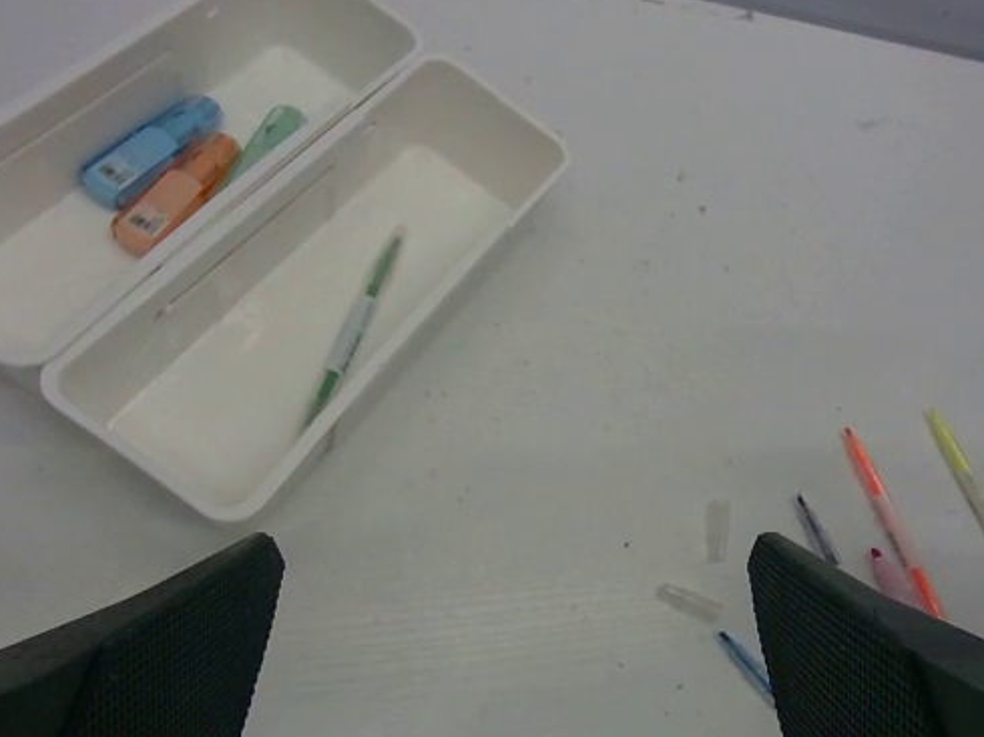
How much reach is still needed along the approach axis to get level with the green pen located at (352, 336), in inches?
Answer:
9.1 inches
Test item: indicate whether the green pen located at (352, 336) is located left or right of the gripper.
Answer:
Left
